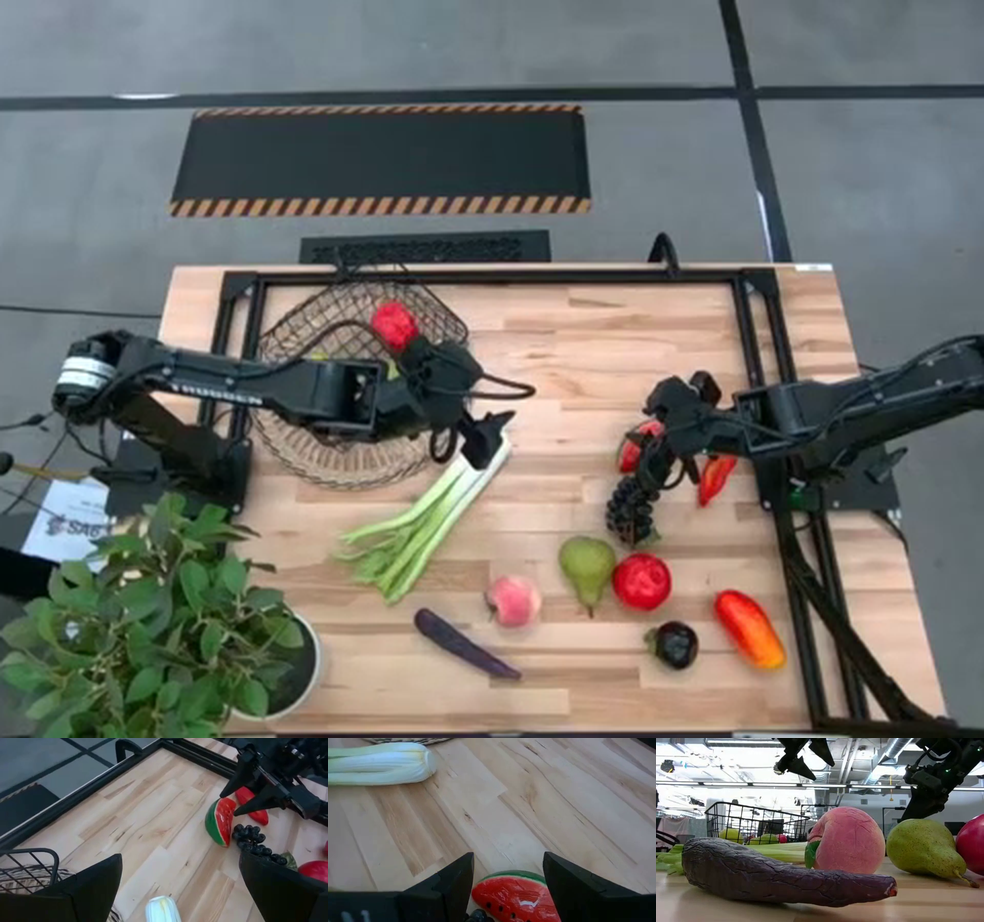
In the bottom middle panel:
**Question:** Report the distance the watermelon slice seen at (517,896) lies ahead of the fingertips along the gripper's heading. A rough figure will do.
**Answer:** 36mm.

**Question:** Determine the lateral and vertical displacement of the end effector required to align it with the watermelon slice seen at (517,896) in the tool frame. A rough figure will do.
**Answer:** Right by 12mm, down by 65mm.

